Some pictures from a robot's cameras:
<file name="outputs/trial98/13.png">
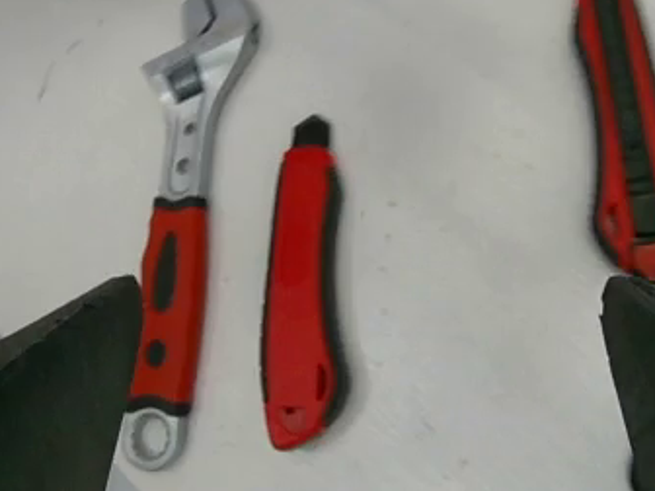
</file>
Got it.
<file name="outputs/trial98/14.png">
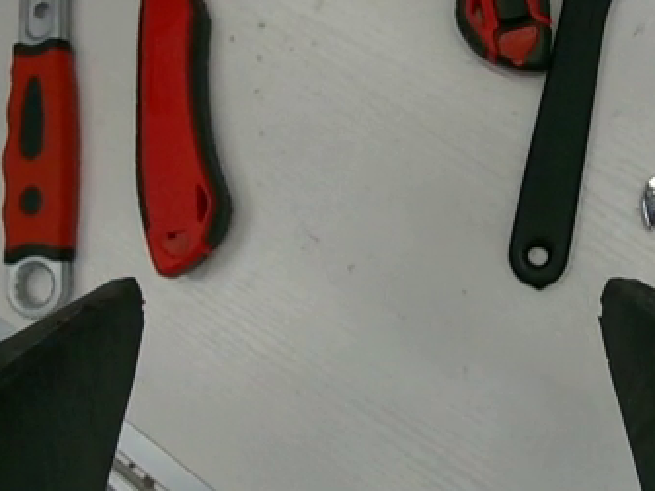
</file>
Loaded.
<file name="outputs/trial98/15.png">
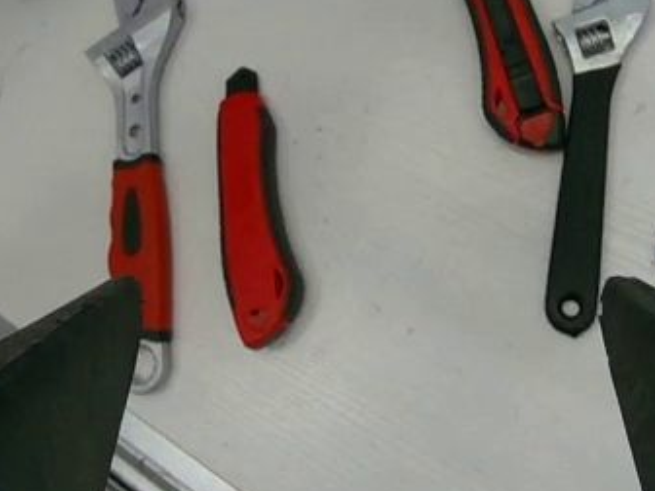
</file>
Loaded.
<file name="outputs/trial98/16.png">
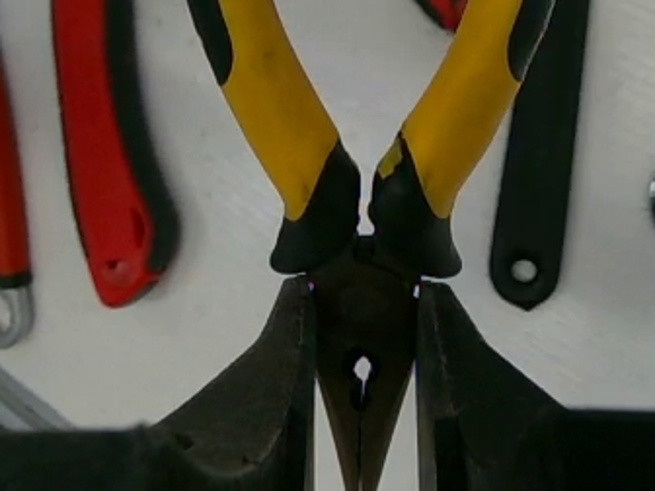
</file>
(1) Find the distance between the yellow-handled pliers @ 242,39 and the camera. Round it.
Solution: 0.11 meters.
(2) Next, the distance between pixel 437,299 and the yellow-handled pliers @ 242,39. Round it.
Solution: 0.05 meters.
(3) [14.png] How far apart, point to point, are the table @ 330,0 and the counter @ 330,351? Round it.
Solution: 0.16 meters.
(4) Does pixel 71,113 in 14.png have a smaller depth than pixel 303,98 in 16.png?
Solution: Nope.
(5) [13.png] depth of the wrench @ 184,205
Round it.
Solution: 0.39 meters.
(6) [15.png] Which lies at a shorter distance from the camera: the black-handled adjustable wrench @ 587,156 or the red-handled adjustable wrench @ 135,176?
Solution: The black-handled adjustable wrench.
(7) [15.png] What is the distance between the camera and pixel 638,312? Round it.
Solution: 0.13 meters.
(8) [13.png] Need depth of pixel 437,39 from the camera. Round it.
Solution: 0.38 meters.
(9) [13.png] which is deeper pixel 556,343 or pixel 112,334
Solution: Pixel 556,343.
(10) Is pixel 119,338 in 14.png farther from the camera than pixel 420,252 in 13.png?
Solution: Nope.
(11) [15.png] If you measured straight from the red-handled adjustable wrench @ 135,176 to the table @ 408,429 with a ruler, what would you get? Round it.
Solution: 0.21 meters.
